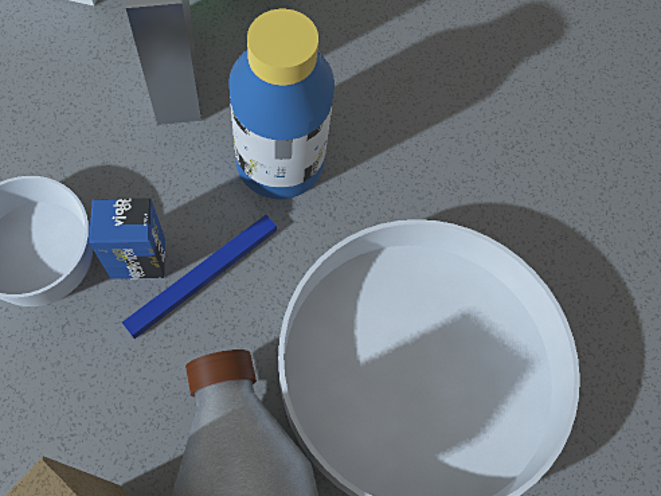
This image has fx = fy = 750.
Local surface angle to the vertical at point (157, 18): 0 degrees
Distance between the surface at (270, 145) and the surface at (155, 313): 0.102 m
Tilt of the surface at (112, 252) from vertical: 0 degrees
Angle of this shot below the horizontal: 68 degrees
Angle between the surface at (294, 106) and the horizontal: 62 degrees
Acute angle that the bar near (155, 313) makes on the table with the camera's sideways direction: 41 degrees
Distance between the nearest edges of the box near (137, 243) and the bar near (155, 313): 0.008 m
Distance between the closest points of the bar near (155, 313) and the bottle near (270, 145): 0.013 m
